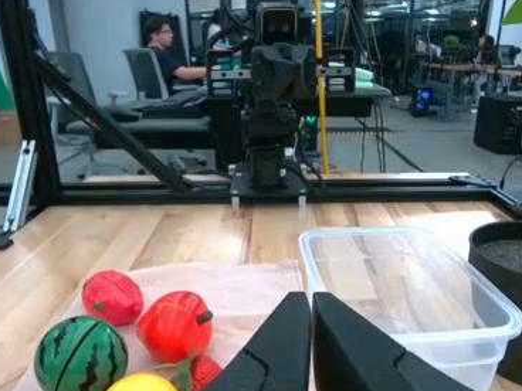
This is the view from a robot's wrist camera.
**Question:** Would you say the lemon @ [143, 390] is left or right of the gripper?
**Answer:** left

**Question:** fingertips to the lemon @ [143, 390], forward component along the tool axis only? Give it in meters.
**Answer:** 0.136 m

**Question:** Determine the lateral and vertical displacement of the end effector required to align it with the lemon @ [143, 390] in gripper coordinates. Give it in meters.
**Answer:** left 0.090 m, down 0.136 m

